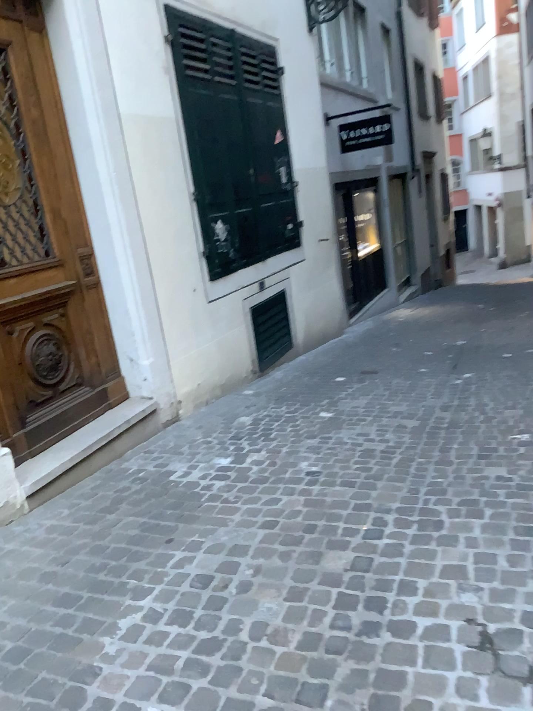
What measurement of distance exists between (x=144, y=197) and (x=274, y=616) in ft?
9.39

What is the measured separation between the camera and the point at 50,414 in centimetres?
340

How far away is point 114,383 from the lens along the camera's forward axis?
3.94 metres

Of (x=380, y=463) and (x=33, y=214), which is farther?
(x=33, y=214)

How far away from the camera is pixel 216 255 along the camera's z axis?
4.72 meters

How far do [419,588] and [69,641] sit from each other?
3.87 feet

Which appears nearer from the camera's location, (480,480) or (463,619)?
(463,619)

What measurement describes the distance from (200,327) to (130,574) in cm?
244

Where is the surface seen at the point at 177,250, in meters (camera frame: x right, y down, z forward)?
(-0.63, -0.70, 4.26)

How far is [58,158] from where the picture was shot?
3.52m

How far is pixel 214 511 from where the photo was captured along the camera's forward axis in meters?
2.75

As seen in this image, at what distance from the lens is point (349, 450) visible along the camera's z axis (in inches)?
132

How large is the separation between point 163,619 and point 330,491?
3.52 ft

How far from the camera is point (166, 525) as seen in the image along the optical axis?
2662 mm

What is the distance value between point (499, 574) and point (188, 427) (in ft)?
7.85

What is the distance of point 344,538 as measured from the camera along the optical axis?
2.38m

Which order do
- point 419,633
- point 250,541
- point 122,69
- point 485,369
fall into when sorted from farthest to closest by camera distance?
point 485,369, point 122,69, point 250,541, point 419,633

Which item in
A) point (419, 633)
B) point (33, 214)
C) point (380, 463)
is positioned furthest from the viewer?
point (33, 214)

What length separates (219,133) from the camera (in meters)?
4.77

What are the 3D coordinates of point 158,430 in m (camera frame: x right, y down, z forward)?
(-0.72, 0.55, 3.96)

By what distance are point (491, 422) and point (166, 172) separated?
2.70 meters

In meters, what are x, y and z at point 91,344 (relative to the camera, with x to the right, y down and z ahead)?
(-1.10, -0.02, 3.76)

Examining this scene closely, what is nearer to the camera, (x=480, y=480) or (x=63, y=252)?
(x=480, y=480)
